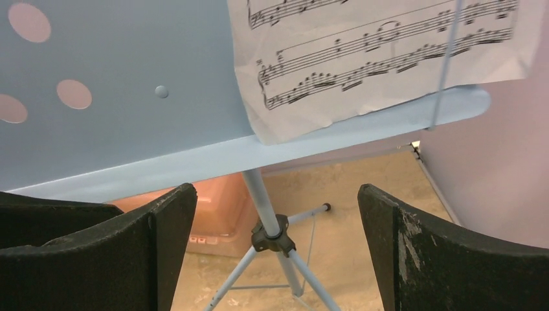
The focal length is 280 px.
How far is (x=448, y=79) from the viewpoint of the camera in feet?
0.696

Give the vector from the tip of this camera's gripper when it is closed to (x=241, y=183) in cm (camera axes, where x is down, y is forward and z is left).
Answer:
(3.4, 44.8, 7.9)

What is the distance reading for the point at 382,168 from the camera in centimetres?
75.3

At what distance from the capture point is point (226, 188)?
54.5 centimetres

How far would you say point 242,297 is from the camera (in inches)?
22.94

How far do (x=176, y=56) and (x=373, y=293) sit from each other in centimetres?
53.2

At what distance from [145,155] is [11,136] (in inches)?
3.44

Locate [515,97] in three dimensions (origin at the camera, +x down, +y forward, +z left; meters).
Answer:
(-0.093, 0.414, -0.351)

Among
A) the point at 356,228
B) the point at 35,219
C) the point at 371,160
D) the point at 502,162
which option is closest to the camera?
the point at 35,219

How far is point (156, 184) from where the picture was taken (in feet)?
0.669

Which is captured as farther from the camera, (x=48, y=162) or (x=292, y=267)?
(x=292, y=267)

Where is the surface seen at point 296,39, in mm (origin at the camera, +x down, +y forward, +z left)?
(-78, 181, -11)

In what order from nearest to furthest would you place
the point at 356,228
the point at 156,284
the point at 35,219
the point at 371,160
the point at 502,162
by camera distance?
the point at 156,284, the point at 35,219, the point at 502,162, the point at 356,228, the point at 371,160

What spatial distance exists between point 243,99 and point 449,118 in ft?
0.514

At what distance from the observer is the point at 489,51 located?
0.658 feet

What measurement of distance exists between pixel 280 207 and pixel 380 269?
61.9 centimetres

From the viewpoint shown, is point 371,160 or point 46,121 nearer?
point 46,121

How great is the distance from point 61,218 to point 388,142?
79.1 cm

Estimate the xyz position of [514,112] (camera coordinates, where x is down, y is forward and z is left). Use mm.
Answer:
(-72, 421, -355)

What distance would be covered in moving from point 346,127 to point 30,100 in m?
0.219

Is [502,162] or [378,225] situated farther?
[502,162]

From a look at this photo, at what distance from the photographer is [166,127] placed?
0.207m

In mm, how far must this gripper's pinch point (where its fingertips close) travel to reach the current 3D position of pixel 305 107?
80

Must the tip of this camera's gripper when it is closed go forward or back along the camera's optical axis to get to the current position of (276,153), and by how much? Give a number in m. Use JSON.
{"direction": "forward", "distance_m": 0.060}

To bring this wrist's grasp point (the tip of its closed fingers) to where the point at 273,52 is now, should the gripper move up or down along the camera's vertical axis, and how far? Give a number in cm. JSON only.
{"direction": "up", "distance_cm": 8.3}

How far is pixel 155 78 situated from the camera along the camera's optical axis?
0.611ft

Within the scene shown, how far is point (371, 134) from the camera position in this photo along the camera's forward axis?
21.3 cm
